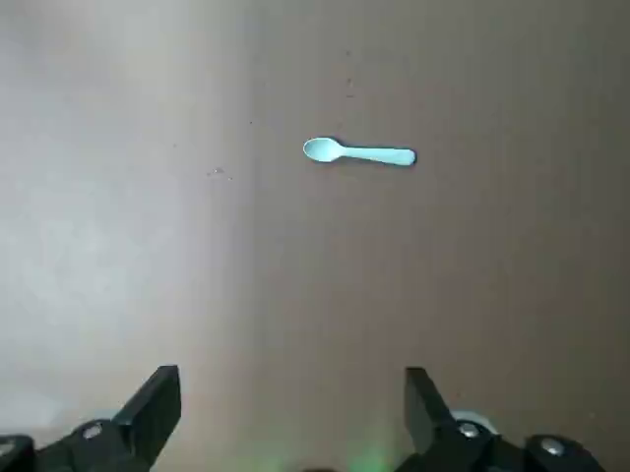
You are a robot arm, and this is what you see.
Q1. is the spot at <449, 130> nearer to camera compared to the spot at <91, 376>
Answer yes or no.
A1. yes

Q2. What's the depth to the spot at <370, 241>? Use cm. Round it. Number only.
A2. 57

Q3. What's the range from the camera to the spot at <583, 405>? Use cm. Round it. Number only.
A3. 61

